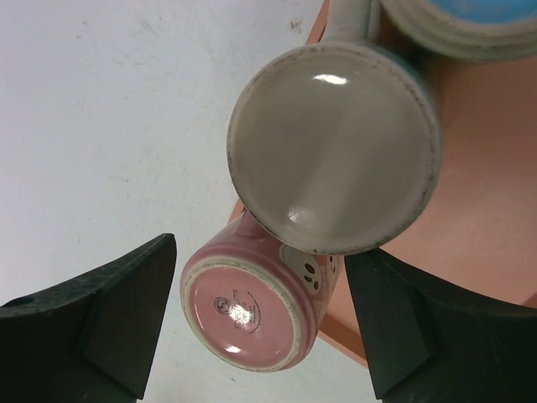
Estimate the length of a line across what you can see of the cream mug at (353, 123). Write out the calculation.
Physical size ~ 7.4 cm
Edge pixels: (236, 189), (424, 84)
Apparent size = sqrt((424 - 236)**2 + (189 - 84)**2) = 215 px
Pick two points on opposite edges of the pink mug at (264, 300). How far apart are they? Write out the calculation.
Physical size ~ 7.9 cm
Edge pixels: (187, 263), (318, 327)
Apparent size = sqrt((318 - 187)**2 + (327 - 263)**2) = 146 px
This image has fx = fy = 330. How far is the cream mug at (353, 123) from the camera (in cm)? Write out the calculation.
Distance from the camera = focal length * physical size / apparent size = 330 * 7.4 / 215 = 11.4 cm
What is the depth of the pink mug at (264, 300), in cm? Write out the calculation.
Distance from the camera = focal length * physical size / apparent size = 330 * 7.9 / 146 = 17.9 cm
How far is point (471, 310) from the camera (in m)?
0.07
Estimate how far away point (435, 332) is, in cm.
7.2
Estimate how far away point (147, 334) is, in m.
0.11
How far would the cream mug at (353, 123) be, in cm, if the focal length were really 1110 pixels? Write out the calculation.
Distance from the camera = focal length * physical size / apparent size = 1110 * 7.4 / 215 = 38.2 cm
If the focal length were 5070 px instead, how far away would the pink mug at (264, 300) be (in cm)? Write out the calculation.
Distance from the camera = focal length * physical size / apparent size = 5070 * 7.9 / 146 = 274.3 cm
